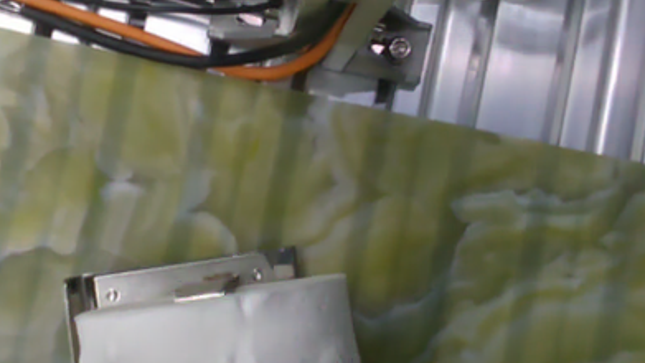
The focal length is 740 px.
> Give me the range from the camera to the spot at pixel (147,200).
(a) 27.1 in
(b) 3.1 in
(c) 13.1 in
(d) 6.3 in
c
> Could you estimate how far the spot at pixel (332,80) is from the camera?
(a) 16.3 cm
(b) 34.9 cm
b
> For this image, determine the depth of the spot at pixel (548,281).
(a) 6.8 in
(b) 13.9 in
b
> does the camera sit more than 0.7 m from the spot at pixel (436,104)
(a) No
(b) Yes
a
